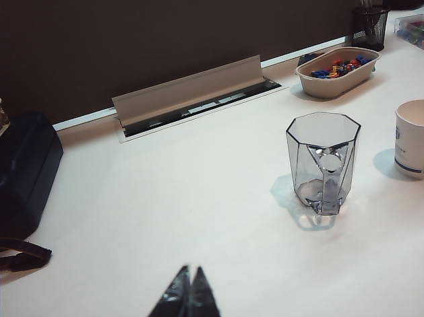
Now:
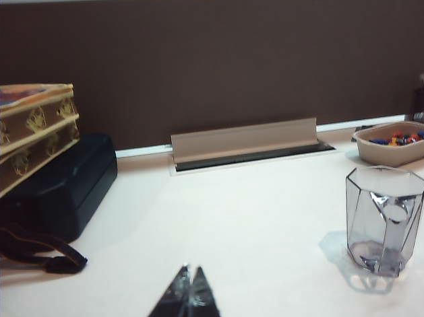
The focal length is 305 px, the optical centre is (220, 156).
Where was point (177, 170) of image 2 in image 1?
[126, 135]
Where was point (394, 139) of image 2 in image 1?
[335, 67]
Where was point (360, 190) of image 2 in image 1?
[298, 143]
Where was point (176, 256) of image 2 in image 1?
[139, 229]
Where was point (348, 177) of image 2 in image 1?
[288, 130]
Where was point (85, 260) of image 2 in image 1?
[49, 251]
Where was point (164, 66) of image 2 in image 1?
[85, 22]
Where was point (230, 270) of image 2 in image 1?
[192, 233]
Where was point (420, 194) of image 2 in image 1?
[352, 140]
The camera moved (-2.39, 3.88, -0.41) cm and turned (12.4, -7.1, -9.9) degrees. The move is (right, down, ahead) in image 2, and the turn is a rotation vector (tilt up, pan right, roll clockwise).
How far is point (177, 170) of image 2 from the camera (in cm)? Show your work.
In image 1: (126, 135)
Lens distortion: small
Corrected for the turn = (126, 135) rotated by (-12.4, 7.1, 9.9) degrees = (165, 188)
Parallax in y = 188 - 170 = 18 px
Pixels from centre = 188 - 156 = 32 px
Depth = (focal length * move down - pixels from centre * move ahead) / parallax = (305 * 3.88 - 32 * (-0.41)) / 18 = (1183.4 - (-13.12)) / 18 = 1196.52 / 18 = 66.5 cm
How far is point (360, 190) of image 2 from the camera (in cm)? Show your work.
In image 1: (298, 143)
Lens distortion: small
Corrected for the turn = (298, 143) rotated by (-12.4, 7.1, 9.9) degrees = (337, 228)
Parallax in y = 228 - 190 = 38 px
Pixels from centre = 228 - 156 = 72 px
Depth = (focal length * move down - pixels from centre * move ahead) / parallax = (305 * 3.88 - 72 * (-0.41)) / 38 = (1183.4 - (-29.52)) / 38 = 1212.92 / 38 = 31.9 cm
